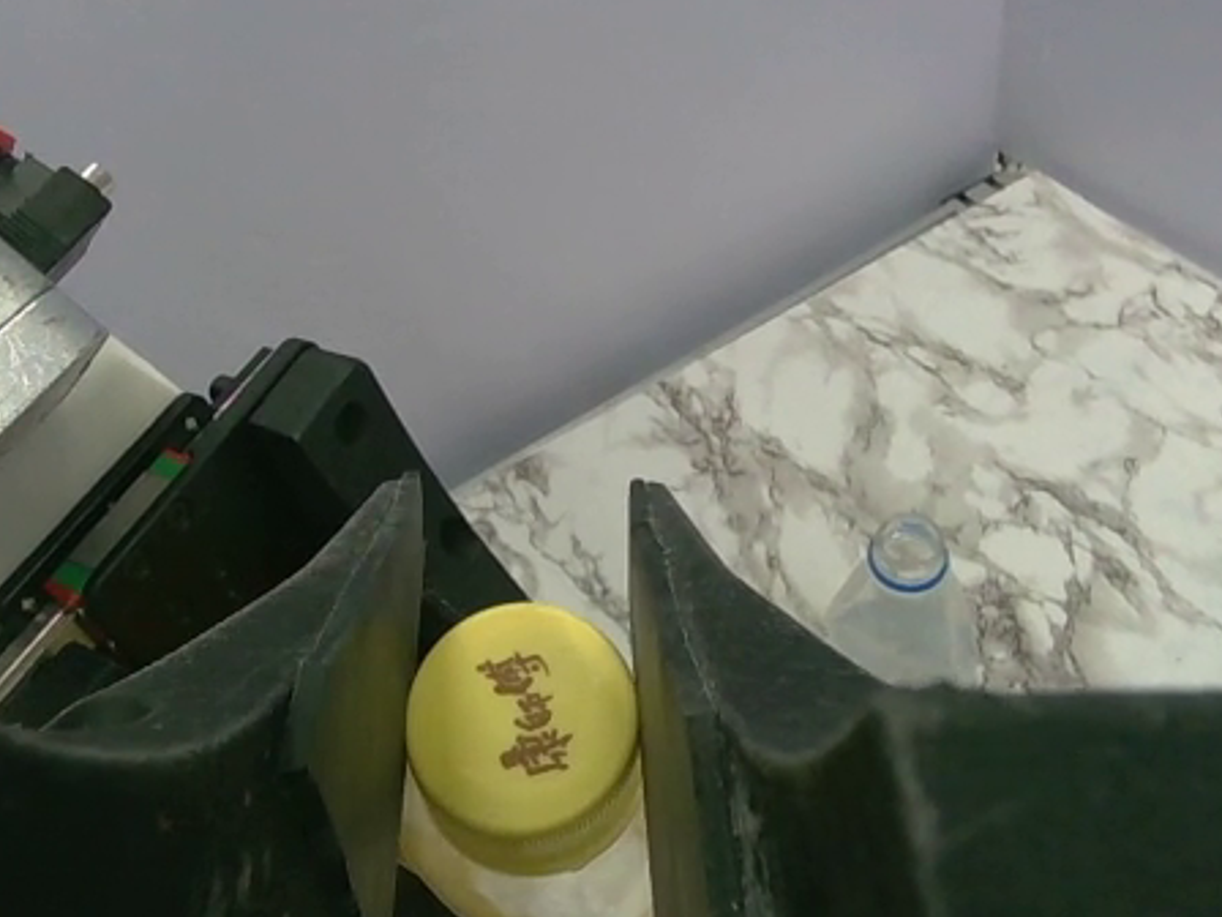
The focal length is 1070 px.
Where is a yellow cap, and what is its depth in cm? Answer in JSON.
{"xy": [525, 700], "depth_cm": 12.1}
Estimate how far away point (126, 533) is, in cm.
16.9
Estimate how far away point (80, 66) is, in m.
0.53
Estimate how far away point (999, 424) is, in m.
0.71
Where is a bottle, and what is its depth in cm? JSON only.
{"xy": [901, 620], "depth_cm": 44.6}
